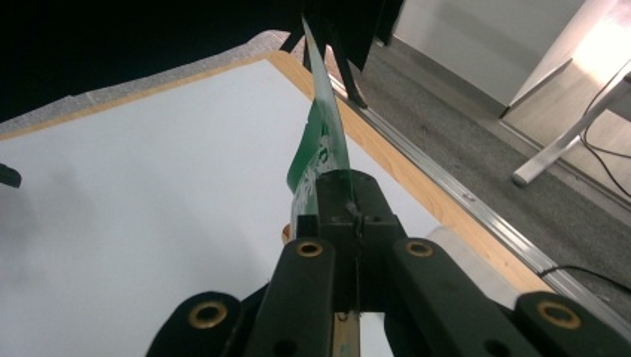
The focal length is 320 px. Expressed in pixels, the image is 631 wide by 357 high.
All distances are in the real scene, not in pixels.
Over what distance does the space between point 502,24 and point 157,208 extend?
5.175 ft

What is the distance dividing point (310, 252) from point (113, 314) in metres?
0.335

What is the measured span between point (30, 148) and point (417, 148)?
1267 mm

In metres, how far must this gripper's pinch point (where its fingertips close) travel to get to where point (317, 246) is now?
0.041

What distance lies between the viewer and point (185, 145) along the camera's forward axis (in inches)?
17.87

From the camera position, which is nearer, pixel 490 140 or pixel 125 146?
pixel 125 146

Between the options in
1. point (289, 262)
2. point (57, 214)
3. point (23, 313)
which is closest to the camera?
point (289, 262)

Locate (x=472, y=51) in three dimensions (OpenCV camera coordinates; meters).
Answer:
(0.751, -0.605, 1.534)

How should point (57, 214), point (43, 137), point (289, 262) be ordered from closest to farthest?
point (289, 262), point (57, 214), point (43, 137)

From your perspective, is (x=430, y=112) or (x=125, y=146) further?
(x=430, y=112)

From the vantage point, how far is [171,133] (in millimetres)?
464

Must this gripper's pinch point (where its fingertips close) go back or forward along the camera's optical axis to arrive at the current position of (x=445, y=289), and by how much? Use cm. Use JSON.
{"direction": "back", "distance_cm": 5.4}

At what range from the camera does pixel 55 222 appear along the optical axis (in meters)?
0.367

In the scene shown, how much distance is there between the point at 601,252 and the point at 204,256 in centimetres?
145.4

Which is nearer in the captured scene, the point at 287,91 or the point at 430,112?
the point at 287,91

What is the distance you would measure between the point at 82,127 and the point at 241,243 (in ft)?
0.966

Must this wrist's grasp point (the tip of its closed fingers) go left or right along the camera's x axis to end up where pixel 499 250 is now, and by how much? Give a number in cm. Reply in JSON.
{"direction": "right", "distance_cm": 23.2}

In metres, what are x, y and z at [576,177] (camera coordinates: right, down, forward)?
(1.136, -0.002, 1.392)

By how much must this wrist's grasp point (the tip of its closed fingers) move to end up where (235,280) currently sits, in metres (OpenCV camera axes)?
(-0.094, 0.104, 0.238)

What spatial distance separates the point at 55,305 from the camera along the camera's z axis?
0.316 meters

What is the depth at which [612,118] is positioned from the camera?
167.0 cm

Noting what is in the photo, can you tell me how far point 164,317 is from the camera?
320mm

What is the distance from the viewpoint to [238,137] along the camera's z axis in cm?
47.2

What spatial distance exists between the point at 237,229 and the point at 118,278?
0.132m

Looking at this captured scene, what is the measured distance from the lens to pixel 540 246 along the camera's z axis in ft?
3.858

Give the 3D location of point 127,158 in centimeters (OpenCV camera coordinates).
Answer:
(-25.0, -2.6, 43.0)

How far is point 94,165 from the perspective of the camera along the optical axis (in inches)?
16.40
